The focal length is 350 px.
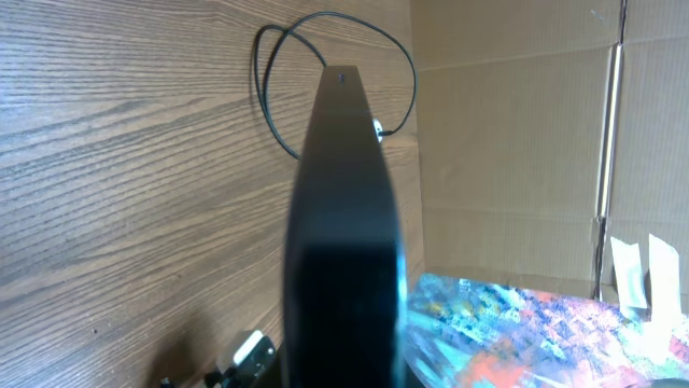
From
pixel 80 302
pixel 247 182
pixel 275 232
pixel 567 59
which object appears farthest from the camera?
pixel 567 59

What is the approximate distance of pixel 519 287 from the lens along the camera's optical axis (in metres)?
0.955

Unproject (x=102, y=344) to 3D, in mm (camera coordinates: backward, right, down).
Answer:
(-300, -211, 130)

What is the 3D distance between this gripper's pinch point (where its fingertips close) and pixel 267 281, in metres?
0.405

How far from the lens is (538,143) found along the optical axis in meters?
0.839

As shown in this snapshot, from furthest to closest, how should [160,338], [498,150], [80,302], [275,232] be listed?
[498,150] → [275,232] → [160,338] → [80,302]

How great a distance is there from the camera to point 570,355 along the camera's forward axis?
3.078ft

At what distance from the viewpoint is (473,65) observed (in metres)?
0.861

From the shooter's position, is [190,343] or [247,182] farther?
[247,182]

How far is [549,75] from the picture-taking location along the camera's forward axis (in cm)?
79.1

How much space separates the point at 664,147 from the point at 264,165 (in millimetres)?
824

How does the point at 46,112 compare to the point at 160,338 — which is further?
the point at 160,338

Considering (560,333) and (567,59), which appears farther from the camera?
(560,333)

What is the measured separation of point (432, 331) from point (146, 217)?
100.9 cm

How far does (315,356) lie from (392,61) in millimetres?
834

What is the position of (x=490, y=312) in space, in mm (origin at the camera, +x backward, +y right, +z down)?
(-1015, 422, 342)

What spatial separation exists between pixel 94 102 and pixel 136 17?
90mm

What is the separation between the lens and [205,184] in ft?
1.265

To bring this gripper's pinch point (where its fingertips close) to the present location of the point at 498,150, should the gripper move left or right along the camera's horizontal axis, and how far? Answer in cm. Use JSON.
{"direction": "right", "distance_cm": 39.0}

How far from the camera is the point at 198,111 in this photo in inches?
14.73

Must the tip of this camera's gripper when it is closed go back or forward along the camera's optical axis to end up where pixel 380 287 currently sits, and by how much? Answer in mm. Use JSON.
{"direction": "back", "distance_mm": 45}

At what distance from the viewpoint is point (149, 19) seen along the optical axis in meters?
0.325

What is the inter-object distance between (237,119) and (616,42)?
0.788 metres

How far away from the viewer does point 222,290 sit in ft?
1.350

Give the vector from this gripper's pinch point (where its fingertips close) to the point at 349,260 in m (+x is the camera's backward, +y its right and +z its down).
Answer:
(0.045, 0.002, -0.024)

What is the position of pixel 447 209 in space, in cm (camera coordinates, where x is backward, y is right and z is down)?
(-99.6, 28.9, 4.3)
